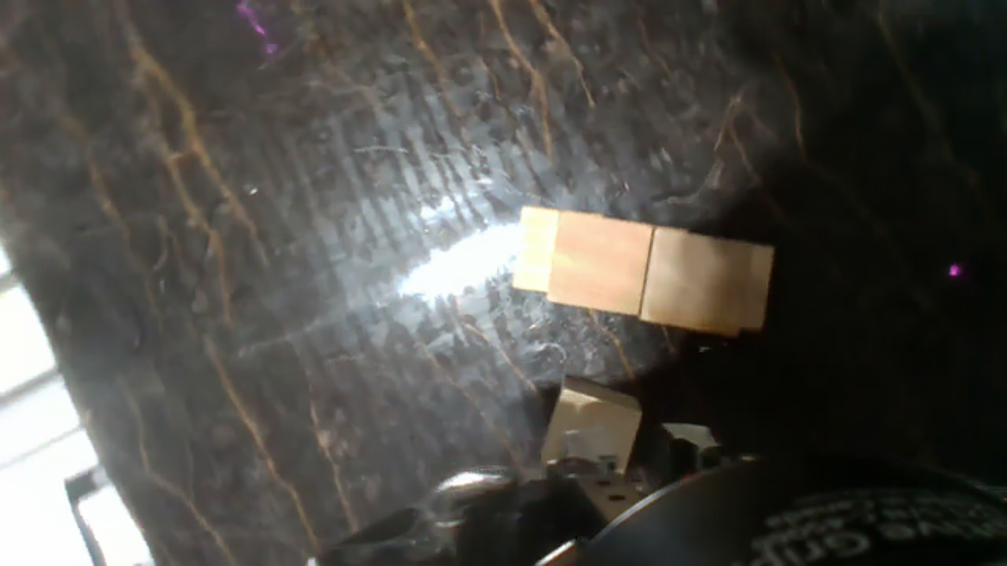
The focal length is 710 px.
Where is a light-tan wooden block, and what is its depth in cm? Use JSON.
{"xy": [603, 244], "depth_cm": 22.5}
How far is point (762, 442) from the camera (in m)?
0.280
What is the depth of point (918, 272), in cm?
27.3
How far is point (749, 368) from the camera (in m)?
0.279
